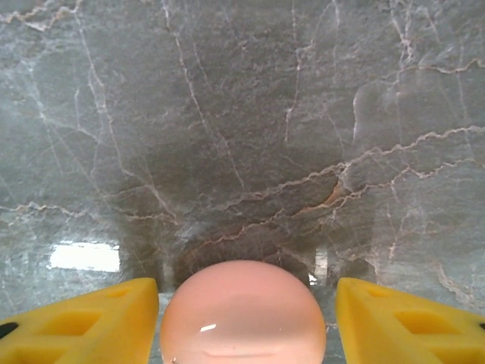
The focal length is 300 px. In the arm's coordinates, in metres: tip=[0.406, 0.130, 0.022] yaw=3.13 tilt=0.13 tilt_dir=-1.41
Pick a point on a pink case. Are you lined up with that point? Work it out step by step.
Pink case: at (243, 319)
Where the gripper would land: (247, 291)
Gap right in the image ≈ -0.001 m
Gap up in the image ≈ 0.005 m (measured in the arm's xy plane; from this camera angle, the point appears below the landing spot)
Image right, in the arm's axes = (cos(yaw), sin(yaw)) = (cos(3.13), sin(3.13)) = (-1.000, 0.012)
Image up, in the arm's axes = (-sin(yaw), cos(yaw)) = (-0.012, -1.000)
Move = gap right × image right + gap up × image up = -0.001 × (-1.000, 0.012) + 0.005 × (-0.012, -1.000) = (0.001, -0.005) m
New position = tip + move = (0.406, 0.130) + (0.001, -0.005) = (0.407, 0.125) m
Length of the move = √(0.001² + (-0.005)²) = 0.005 m
Lined up (within 0.02 m)? 0.005 < 0.02, so yes
